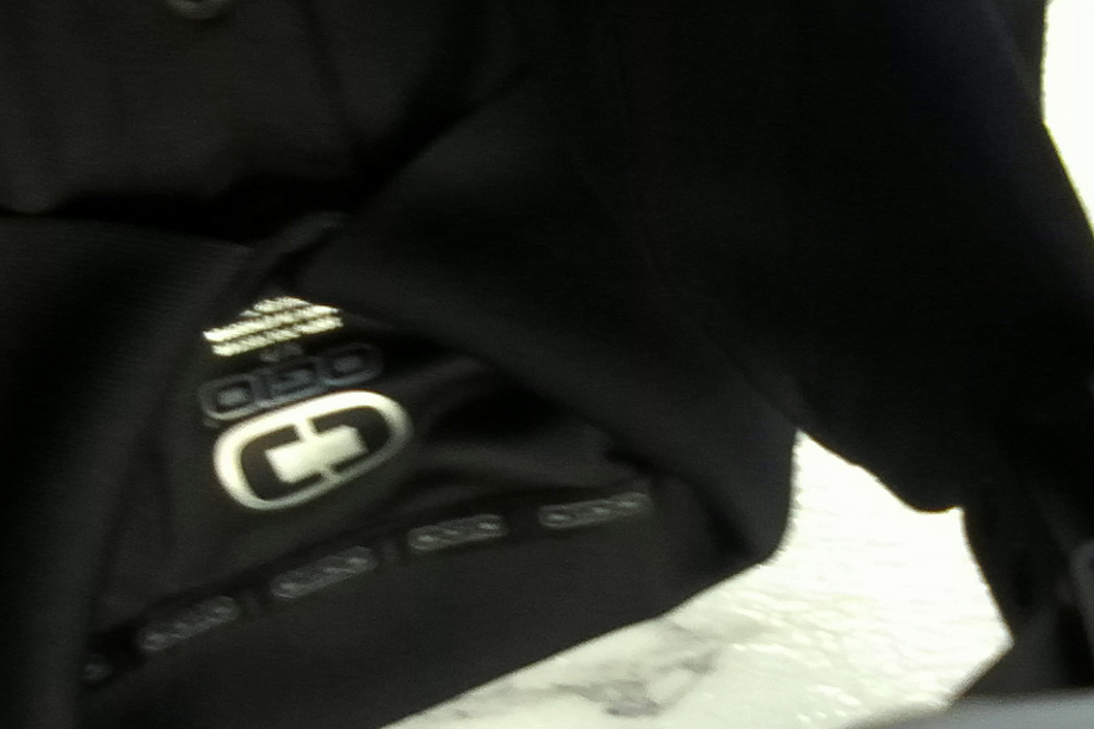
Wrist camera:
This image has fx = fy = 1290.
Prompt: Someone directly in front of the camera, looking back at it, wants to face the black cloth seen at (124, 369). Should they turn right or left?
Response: right

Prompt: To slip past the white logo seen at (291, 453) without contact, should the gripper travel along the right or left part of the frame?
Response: right

